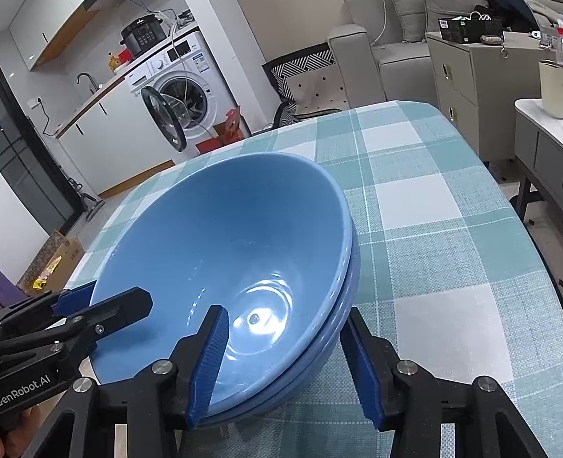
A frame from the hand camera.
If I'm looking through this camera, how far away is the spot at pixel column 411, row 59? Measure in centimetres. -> 102.9 centimetres
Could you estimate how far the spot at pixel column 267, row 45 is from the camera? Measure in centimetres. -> 177.0 centimetres
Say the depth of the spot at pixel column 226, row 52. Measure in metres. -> 1.372 metres
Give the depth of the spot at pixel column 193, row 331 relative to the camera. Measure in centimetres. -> 18.4 centimetres
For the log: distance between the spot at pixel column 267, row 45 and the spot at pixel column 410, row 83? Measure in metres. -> 1.177 metres
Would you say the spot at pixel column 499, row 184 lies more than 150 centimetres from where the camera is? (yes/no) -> no
